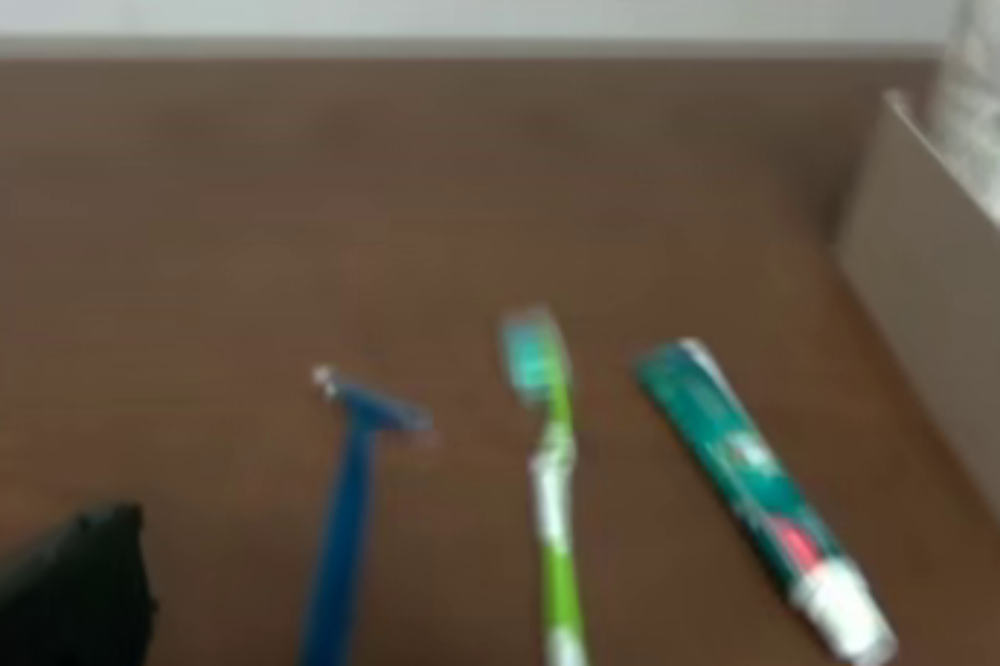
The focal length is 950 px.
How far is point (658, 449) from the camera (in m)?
0.359
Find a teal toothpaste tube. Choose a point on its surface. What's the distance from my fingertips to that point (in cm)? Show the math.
Where the fingertips would meet: pixel (569, 546), depth ≈ 9.5 cm
Teal toothpaste tube: pixel (678, 373), depth ≈ 37.8 cm
Forward = object depth - fingertip depth = 37.8 - 9.5 = 28.3 cm
Right of the fingertips ≈ 4.1 cm
Down from the fingertips ≈ 3.1 cm
Total distance = sqrt(forward^2 + right^2 + down^2) = sqrt(28.3^2 + 4.1^2 + 3.1^2) = 28.8 cm
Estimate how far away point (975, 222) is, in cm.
35.9
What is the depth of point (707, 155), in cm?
54.6
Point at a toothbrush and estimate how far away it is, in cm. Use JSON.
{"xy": [530, 335], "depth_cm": 39.9}
